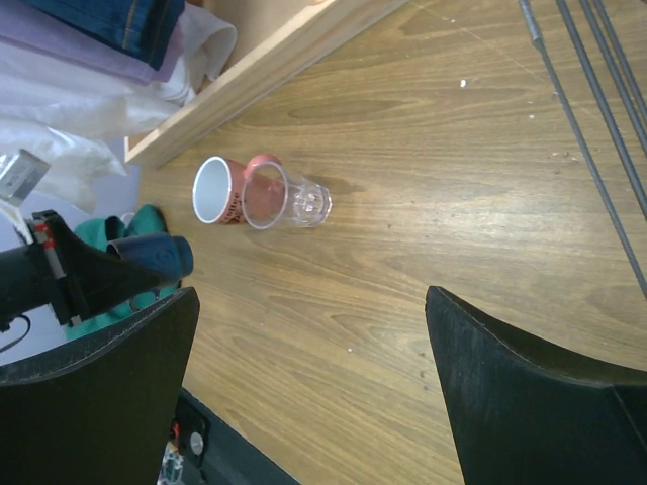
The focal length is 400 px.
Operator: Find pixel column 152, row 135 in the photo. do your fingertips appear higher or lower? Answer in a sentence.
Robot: In the photo, the fingertips appear lower than pixel column 152, row 135.
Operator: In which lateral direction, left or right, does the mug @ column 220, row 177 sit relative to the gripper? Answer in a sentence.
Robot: Horizontally, the mug @ column 220, row 177 is offset from the gripper to the left.
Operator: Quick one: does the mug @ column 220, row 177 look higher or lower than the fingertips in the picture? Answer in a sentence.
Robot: In the picture, the mug @ column 220, row 177 appears higher than the fingertips.
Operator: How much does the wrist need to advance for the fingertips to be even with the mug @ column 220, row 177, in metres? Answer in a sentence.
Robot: Measured along the approach axis, the fingertips are short of the mug @ column 220, row 177 by 0.239 m.
